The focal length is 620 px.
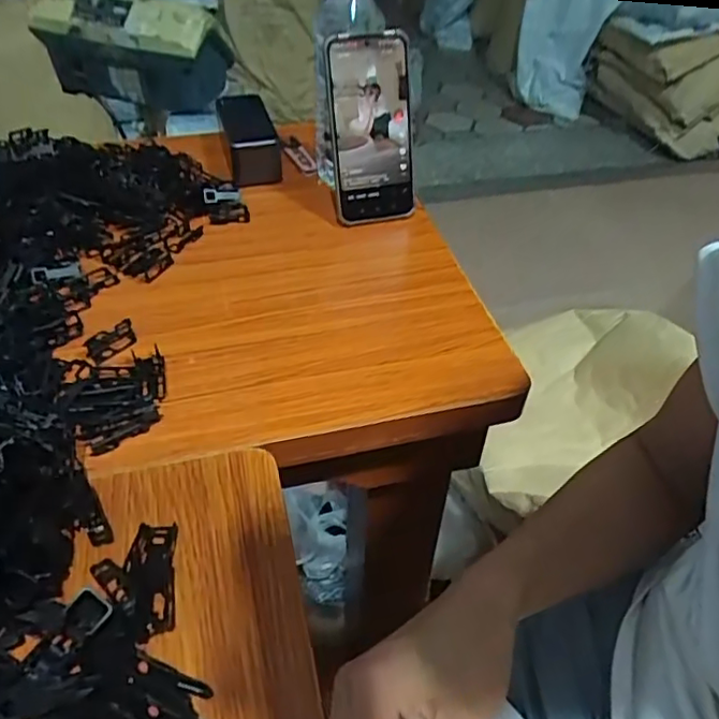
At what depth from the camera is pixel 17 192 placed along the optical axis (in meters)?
0.57

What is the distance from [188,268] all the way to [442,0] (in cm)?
223.4

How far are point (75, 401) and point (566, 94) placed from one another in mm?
2194

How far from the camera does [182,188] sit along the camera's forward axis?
24.44 inches

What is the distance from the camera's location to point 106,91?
2.895 ft

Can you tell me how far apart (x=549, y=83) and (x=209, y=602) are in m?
2.22

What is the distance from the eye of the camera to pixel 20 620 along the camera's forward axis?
0.32 m

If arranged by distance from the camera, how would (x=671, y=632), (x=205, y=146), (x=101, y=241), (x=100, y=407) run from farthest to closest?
(x=205, y=146)
(x=101, y=241)
(x=100, y=407)
(x=671, y=632)

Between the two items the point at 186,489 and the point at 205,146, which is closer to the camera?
the point at 186,489

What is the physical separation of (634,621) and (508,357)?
20.0 cm

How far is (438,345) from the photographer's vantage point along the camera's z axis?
495mm

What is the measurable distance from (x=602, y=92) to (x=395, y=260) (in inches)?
77.30

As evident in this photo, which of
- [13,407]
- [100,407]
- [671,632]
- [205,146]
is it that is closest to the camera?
[671,632]

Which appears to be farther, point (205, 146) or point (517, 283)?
point (517, 283)

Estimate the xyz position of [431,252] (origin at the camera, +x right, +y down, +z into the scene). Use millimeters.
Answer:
(68, -101, 587)

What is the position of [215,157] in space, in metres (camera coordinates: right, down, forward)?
(-0.176, -0.247, 0.759)

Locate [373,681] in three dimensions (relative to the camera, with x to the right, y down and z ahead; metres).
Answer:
(0.006, 0.132, 0.255)

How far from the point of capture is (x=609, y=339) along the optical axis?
39.76 inches

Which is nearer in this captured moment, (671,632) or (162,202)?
(671,632)

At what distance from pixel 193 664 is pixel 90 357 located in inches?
9.80

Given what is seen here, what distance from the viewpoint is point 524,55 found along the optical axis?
2069 millimetres

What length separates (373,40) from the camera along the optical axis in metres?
0.55

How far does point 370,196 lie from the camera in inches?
23.89
